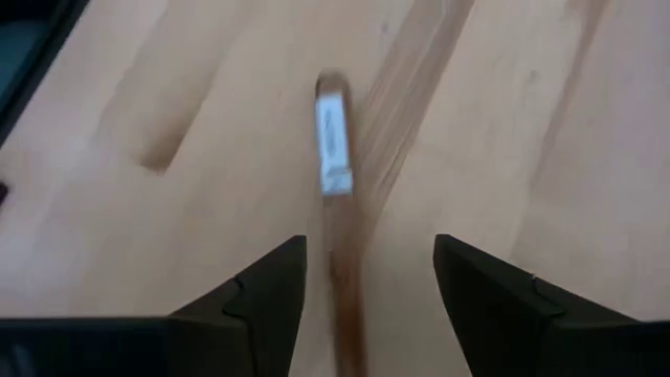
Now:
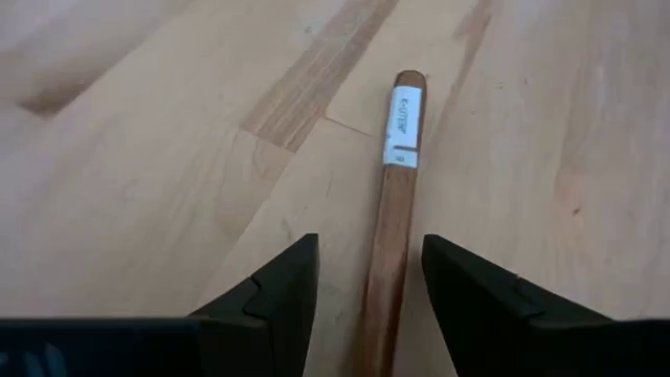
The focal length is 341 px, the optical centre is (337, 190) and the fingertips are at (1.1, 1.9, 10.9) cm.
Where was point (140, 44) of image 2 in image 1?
[219, 69]
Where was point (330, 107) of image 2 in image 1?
[421, 129]
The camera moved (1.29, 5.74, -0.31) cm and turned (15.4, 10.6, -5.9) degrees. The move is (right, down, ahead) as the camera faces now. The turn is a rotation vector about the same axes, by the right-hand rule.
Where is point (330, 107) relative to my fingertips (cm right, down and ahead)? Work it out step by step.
In image 1: (421, 129)
Lens distortion: small
Without the rotation = (421, 129) rotated by (-15.4, -10.6, 5.9) degrees = (357, 227)
Parallax in y = 227 - 107 = 120 px
Pixels from centre = 227 - 190 = 37 px
Depth = (focal length × move down - pixels from centre × move ahead) / parallax = (341 × 5.74 - 37 × (-0.31)) / 120 = (1957.34 - (-11.47)) / 120 = 1968.81 / 120 = 16.4 cm
Right of the camera = (x - centre x) × depth / focal length = (330 - 337) × 16.4 / 341 = -0.3 cm
Down from the camera = (y - centre y) × depth / focal length = (107 - 190) × 16.4 / 341 = -4.0 cm
From the fingertips = (right, down, depth) - fingertips = (-0.3, -4.0, 16.4) - (1.1, 1.9, 10.9) = (-1.4, -5.9, 5.5) cm
Is that point where the fingertips would close? no
